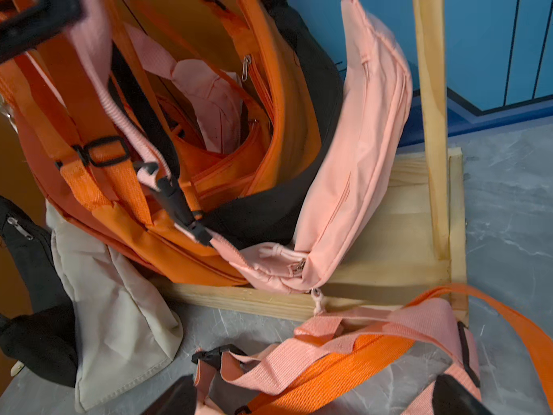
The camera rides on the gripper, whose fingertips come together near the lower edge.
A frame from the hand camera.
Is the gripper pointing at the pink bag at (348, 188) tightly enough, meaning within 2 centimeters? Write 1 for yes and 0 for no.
0

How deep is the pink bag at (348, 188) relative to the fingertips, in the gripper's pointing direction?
20.4 centimeters

